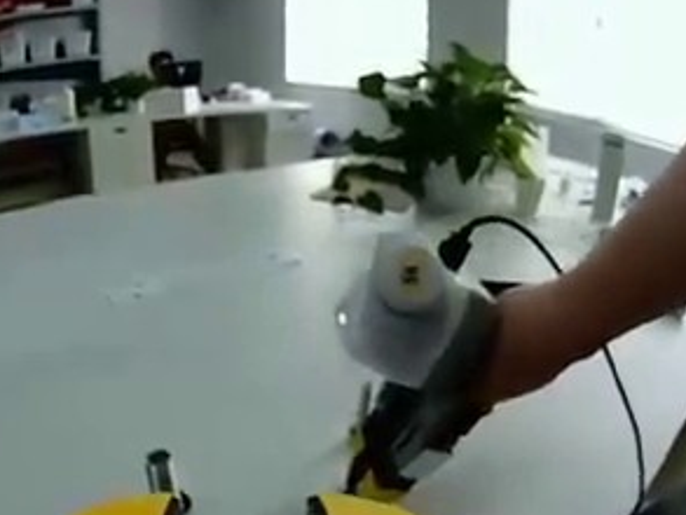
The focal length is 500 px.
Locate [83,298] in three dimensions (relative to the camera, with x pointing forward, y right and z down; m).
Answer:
(0.607, -0.351, 0.055)

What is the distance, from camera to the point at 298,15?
4285 mm

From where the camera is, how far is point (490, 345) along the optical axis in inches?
10.80

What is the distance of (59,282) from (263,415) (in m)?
0.424

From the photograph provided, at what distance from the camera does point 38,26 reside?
4.296m

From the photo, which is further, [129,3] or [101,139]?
[129,3]

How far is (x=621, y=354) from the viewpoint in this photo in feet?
1.876

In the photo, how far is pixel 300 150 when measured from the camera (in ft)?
11.204

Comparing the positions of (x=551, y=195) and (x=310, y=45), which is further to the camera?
(x=310, y=45)

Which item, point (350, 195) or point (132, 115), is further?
point (132, 115)

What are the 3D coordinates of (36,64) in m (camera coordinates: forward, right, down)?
(4.337, -3.197, -2.182)

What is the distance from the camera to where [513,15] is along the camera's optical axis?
8.286 ft

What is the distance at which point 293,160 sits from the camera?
134.39 inches

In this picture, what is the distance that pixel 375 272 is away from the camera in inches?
9.95

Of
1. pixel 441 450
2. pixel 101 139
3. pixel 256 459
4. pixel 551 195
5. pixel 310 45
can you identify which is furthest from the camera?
pixel 310 45

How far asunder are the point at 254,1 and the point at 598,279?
17.632 ft

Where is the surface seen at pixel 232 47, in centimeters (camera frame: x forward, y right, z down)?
(525.6, -116.9, -242.4)

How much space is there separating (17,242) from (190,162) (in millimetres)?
3489

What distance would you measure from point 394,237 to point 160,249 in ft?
2.062

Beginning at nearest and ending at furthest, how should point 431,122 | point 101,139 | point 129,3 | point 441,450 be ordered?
1. point 441,450
2. point 431,122
3. point 101,139
4. point 129,3

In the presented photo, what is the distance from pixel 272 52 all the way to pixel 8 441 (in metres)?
4.929

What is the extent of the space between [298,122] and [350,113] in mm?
803

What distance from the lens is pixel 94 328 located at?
1.761ft
